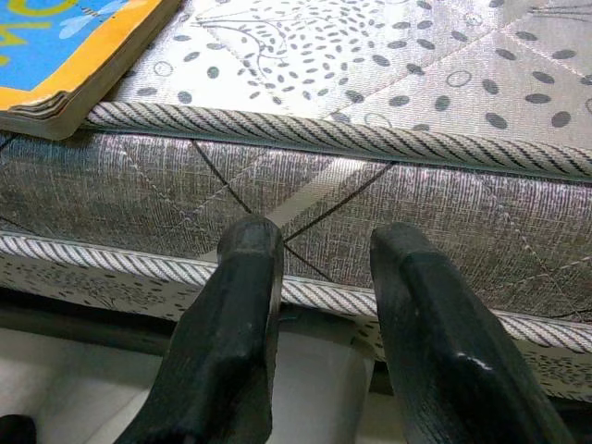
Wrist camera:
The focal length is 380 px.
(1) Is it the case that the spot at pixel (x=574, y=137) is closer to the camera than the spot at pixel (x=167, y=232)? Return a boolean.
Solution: True
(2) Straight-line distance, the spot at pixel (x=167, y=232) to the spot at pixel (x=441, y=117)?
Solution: 115 mm
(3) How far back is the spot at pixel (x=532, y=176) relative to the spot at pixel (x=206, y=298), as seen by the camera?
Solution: 57 mm
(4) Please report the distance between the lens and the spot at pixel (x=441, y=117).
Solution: 138 mm
